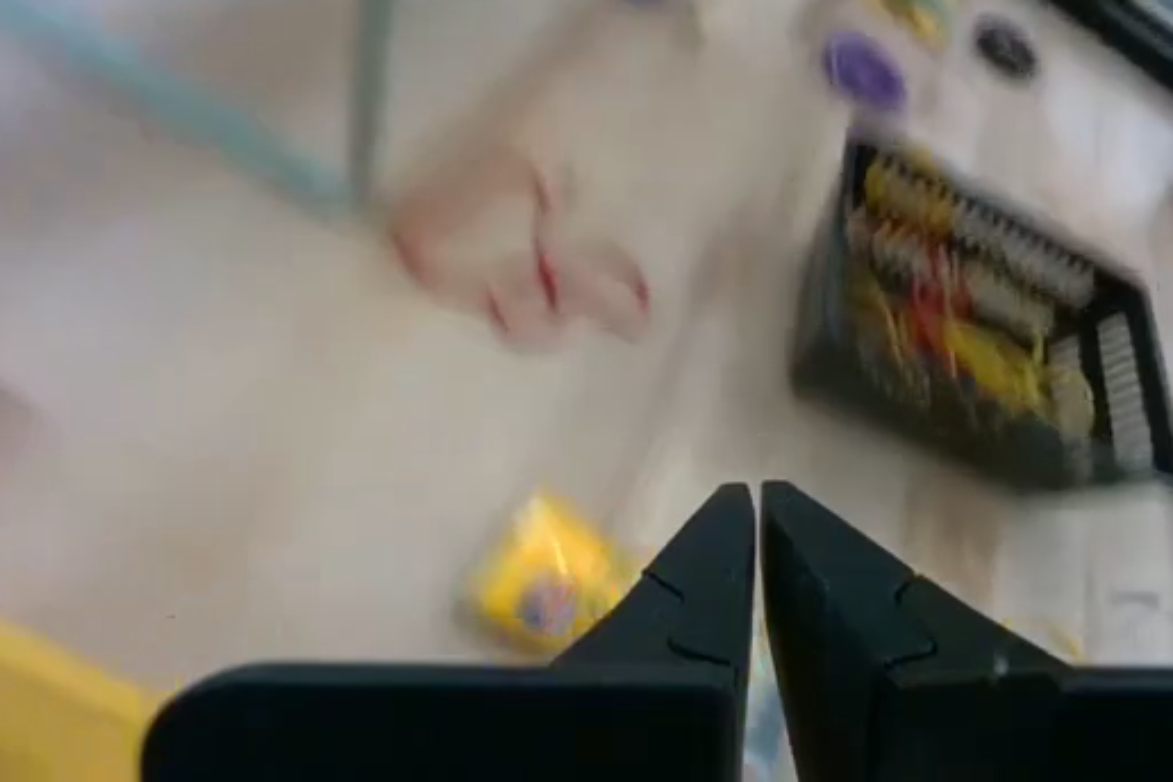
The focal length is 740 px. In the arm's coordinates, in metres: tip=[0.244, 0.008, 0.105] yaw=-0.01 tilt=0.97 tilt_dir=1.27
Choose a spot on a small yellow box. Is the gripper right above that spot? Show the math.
Small yellow box: at (544, 583)
Where the gripper would land: (567, 663)
Gap right in the picture ≈ -0.012 m
Gap up in the picture ≈ 0.016 m
Picture right, in the arm's axes = (cos(yaw), sin(yaw)) = (cos(-0.01), sin(-0.01)) = (1.000, -0.010)
Picture up, in the arm's axes = (-sin(yaw), cos(yaw)) = (0.010, 1.000)
Move = gap right × picture right + gap up × picture up = -0.012 × (1.000, -0.010) + 0.016 × (0.010, 1.000) = (-0.012, 0.016) m
Target = tip + move = (0.244, 0.008) + (-0.012, 0.016) = (0.232, 0.024) m
Distance to move = √((-0.012)² + 0.016²) = 0.02000 m
Lined up (within 0.02 m)? 0.02000 ≥ 0.02, so no
